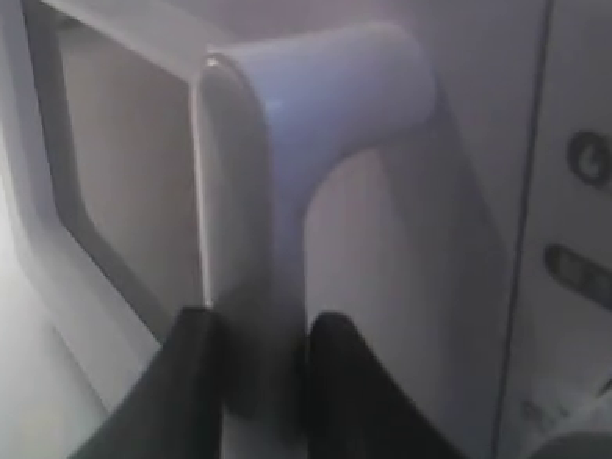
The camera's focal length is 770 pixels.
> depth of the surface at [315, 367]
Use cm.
around 10.3 cm
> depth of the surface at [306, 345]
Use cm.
around 11.1 cm
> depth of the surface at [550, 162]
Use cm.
around 9.0 cm
